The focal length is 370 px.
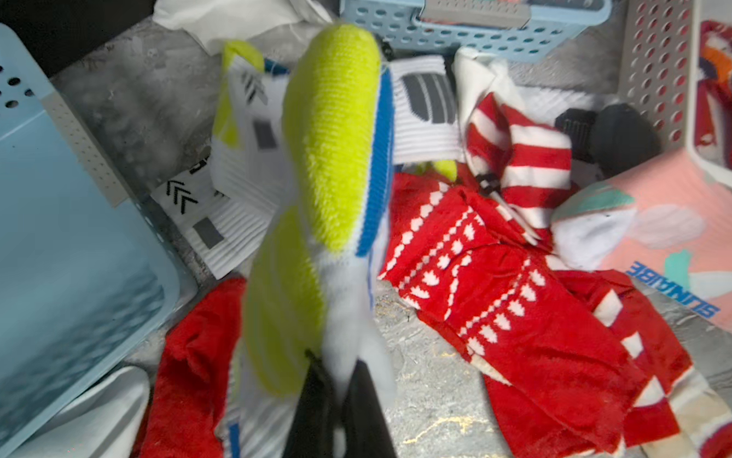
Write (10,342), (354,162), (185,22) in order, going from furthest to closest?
1. (185,22)
2. (10,342)
3. (354,162)

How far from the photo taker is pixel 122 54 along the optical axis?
28.8cm

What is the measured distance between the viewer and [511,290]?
0.29 metres

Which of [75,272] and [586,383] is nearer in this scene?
[75,272]

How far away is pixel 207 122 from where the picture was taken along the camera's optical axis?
0.30 metres

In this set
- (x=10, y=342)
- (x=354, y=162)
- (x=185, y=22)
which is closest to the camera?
(x=354, y=162)

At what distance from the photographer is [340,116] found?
9.2 centimetres

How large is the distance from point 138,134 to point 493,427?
0.35 meters

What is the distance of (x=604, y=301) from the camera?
12.20 inches

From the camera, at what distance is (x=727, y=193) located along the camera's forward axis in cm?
26.2

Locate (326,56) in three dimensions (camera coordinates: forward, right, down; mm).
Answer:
(98, -11, -46)

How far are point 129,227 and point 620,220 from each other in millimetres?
308

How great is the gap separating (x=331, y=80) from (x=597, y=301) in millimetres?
298

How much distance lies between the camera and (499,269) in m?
0.28

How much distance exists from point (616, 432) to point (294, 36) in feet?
1.25

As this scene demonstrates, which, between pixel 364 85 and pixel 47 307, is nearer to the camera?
pixel 364 85

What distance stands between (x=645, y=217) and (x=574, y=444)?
6.33 inches

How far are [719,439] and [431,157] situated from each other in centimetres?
30.2

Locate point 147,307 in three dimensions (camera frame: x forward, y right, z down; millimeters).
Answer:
(270, -161, 53)

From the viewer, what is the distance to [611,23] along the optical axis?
14.55 inches

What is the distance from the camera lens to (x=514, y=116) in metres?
0.28

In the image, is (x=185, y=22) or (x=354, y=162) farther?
(x=185, y=22)

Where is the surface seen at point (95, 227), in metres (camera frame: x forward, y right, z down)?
(0.271, -0.208, -0.002)
